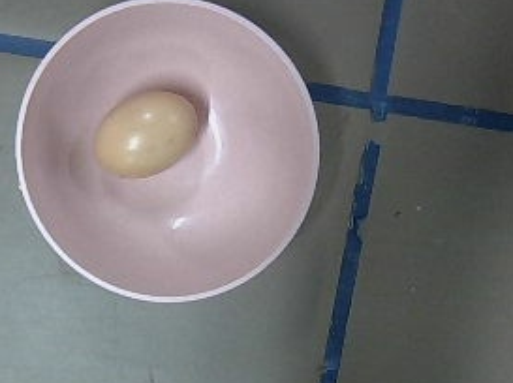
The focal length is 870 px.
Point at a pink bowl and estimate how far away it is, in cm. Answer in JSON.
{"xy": [181, 233], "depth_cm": 49.3}
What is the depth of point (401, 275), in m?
0.51
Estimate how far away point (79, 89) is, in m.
0.46
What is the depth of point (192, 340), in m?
0.52
